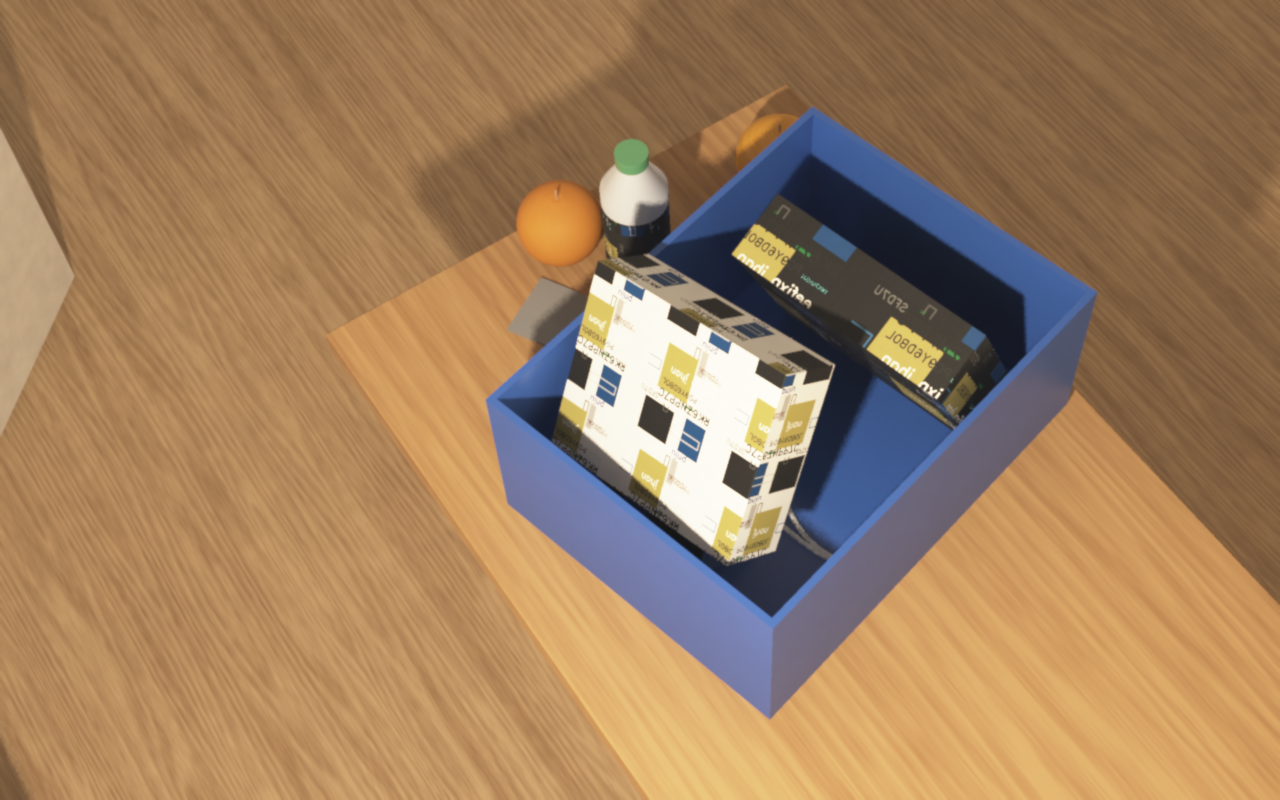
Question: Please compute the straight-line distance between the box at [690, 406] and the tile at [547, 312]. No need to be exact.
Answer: Approximately 0.3 m.

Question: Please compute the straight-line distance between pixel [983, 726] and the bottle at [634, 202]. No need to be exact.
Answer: Approximately 0.5 m.

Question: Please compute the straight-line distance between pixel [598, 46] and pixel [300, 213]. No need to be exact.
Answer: Approximately 0.5 m.

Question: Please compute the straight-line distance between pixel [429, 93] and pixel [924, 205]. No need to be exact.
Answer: Approximately 1.3 m.

